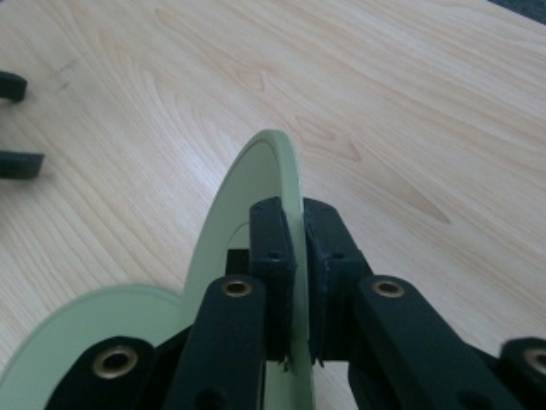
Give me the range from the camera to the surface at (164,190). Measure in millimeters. About 275 millimeters
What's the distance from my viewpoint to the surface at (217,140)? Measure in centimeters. About 28.8 centimeters
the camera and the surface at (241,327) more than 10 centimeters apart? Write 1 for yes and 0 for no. 0
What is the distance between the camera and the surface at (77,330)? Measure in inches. About 8.9 inches
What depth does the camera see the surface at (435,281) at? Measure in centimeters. About 23.0 centimeters
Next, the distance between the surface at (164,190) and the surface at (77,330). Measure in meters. About 0.110 meters
